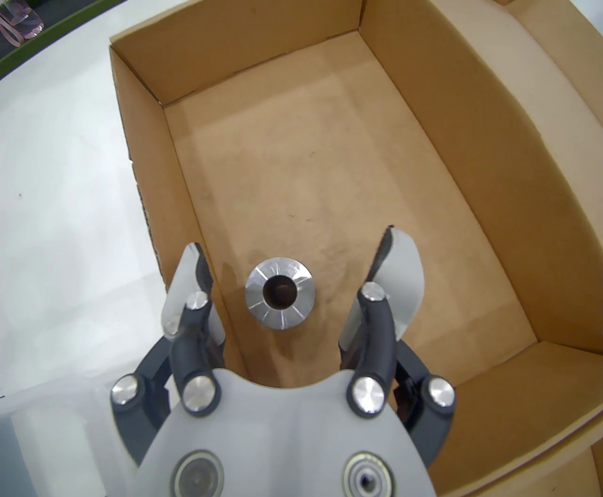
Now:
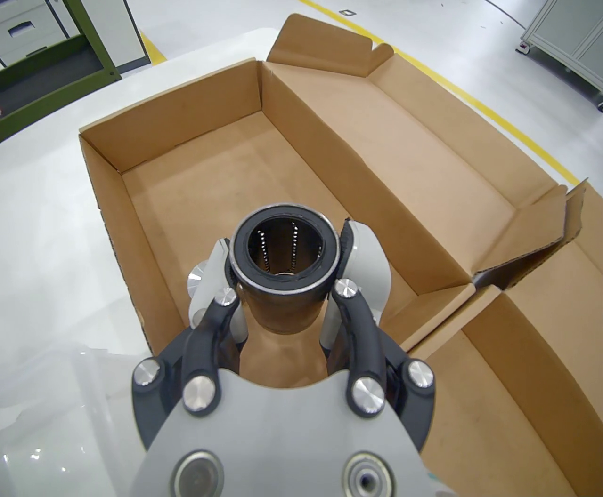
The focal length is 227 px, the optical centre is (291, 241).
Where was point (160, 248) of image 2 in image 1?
[208, 215]
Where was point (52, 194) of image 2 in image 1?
[82, 125]
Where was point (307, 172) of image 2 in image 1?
[415, 134]
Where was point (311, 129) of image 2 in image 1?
[448, 67]
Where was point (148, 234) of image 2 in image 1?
[193, 194]
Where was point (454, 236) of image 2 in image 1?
out of view
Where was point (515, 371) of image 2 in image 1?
out of view
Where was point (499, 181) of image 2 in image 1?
out of view
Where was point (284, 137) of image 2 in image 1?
[387, 75]
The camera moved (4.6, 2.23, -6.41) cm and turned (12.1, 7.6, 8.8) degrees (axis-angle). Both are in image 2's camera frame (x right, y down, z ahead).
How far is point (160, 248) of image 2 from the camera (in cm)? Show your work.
In image 1: (208, 215)
Lens distortion: small
Without the rotation = (208, 215) rotated by (-12.1, -7.6, -8.8) degrees = (172, 279)
Disparity in y = 279 - 248 = 31 px
Pixels from centre = 279 - 241 = 38 px
Depth = (focal length * move down - pixels from centre * move ahead) / disparity = (227 * 2.23 - 38 * (-6.41)) / 31 = (506.21 - (-243.58)) / 31 = 749.79 / 31 = 24.2 cm
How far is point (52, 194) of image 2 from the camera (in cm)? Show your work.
In image 1: (82, 125)
Lens distortion: too large to triangulate
Estimated depth ≈ 27.0 cm
